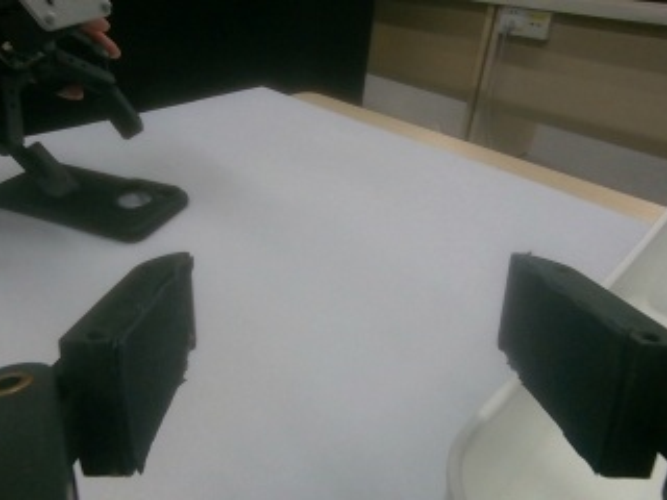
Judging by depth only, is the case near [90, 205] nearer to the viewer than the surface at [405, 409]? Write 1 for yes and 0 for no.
0
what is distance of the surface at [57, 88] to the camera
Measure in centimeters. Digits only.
34.1
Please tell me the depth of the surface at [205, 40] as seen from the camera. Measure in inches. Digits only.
46.7
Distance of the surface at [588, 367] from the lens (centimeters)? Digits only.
7.6
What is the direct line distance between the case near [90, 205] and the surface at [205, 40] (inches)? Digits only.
39.1
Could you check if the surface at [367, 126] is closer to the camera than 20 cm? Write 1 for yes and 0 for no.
0
